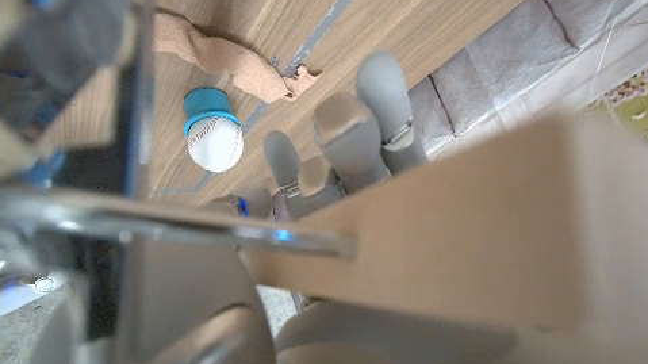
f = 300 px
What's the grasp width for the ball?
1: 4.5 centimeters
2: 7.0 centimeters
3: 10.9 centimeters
2: 7.0 centimeters
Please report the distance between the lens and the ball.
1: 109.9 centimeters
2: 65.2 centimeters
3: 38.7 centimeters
3: 38.7 centimeters
